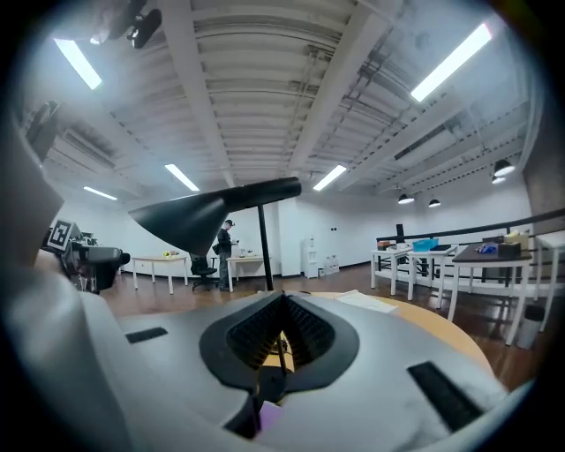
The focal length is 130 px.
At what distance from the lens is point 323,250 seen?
399.5cm

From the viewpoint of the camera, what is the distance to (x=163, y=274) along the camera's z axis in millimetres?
3187

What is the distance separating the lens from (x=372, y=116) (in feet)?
5.384

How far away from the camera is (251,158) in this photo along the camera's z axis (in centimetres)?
290.5

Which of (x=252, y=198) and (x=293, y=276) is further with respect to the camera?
(x=293, y=276)

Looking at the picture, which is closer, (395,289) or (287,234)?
(395,289)

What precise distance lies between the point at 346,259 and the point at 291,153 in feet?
11.851

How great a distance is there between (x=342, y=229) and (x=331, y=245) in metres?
0.701

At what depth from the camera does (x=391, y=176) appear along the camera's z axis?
11.630ft

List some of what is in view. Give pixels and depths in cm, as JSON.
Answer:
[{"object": "shade", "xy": [204, 217], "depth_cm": 18.6}]

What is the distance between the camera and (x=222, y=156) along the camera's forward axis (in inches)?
95.20

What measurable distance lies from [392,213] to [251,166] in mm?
5804

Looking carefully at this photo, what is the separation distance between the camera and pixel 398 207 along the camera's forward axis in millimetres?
4849

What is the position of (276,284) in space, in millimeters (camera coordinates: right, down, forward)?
(-152, 1578, 3147)

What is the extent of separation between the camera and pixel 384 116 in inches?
61.42

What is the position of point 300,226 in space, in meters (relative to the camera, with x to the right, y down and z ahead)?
(0.538, 0.132, 3.977)

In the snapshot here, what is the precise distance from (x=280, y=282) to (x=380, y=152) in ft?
13.261
